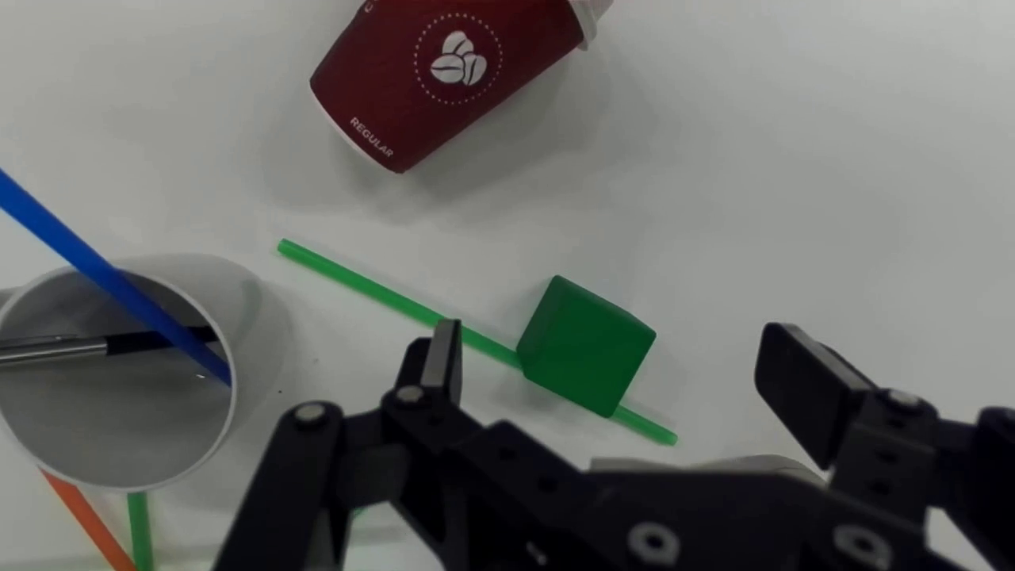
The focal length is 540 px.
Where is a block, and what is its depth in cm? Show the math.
Location: (589, 350)
Endpoints: (558, 393), (607, 301)
Size in pixels = sqrt((607 - 558)**2 + (393 - 301)**2) = 104 px
Physical size ~ 5.1 cm
Depth = focal length * physical size / size in pixels = 540 * 5.1 / 104 = 26.5 cm
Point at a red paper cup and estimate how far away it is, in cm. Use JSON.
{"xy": [452, 72], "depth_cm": 22.2}
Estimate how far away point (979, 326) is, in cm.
32.5
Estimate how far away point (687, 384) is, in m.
0.32
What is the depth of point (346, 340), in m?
0.31
